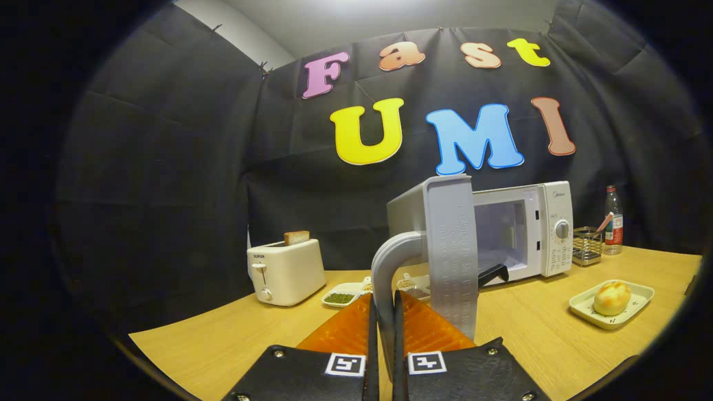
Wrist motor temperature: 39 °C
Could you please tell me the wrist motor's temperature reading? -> 39 °C
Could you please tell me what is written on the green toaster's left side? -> The toaster is actually cream or white rather than green.
Tell me the distance from the viewpoint to the spot at x=215, y=218. Use meters. Return JSON. -> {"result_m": 0.786}
Depth reading at the cream toaster near x=286, y=270? Use meters. Return JSON. -> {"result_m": 0.470}
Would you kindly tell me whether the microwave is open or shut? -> It is open.
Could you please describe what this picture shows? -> A gripper with orange fingers is at a wooden table with a toaster, a microwave and some food on it, in front of a black backdrop with colourful letters.
Camera-to-spot at x=338, y=195 range? Use meters. Return JSON. -> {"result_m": 0.848}
